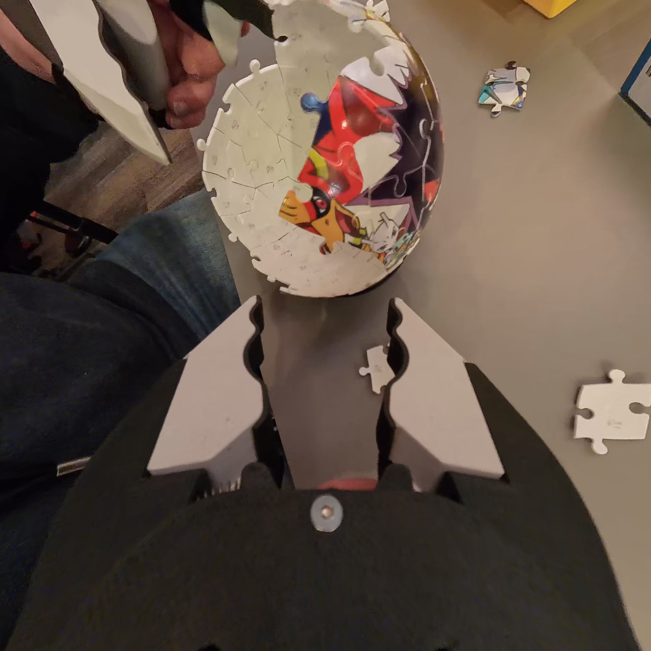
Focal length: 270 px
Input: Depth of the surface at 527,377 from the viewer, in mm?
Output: Approx. 153 millimeters
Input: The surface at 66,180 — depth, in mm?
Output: Approx. 1882 millimeters
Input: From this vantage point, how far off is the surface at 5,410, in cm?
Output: Approx. 15.2 centimeters
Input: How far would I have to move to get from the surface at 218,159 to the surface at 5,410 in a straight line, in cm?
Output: Approx. 18.1 centimeters
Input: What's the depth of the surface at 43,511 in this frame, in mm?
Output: Approx. 149 millimeters
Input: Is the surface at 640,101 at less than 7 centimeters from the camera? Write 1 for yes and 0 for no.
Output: 0
